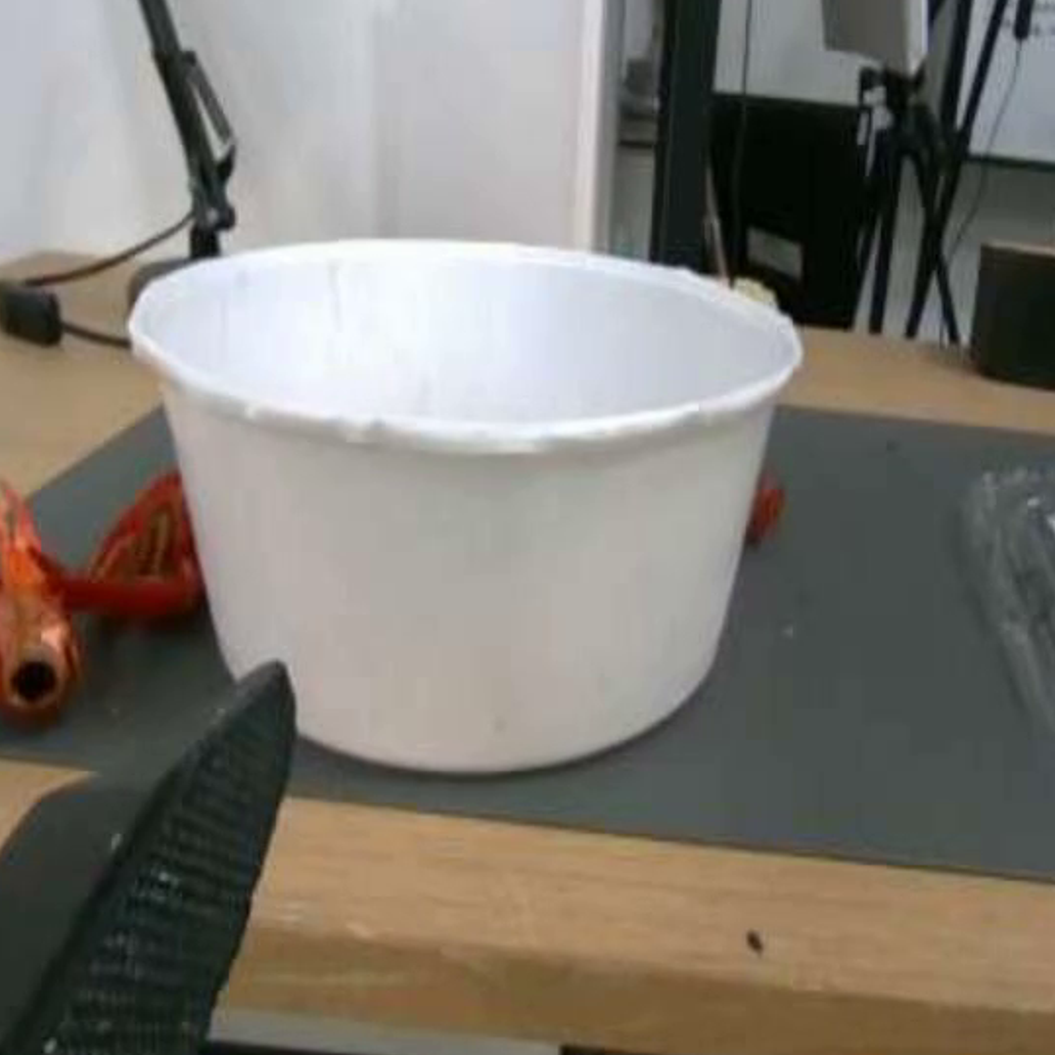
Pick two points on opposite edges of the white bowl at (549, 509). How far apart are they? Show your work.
Actual size: about 17.0 cm
Opposite edges: (188, 497), (747, 517)
Size in pixels = sqrt((747 - 188)^2 + (517 - 497)^2) = 559 px
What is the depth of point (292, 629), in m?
0.273
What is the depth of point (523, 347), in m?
0.439
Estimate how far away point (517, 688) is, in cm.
27.5
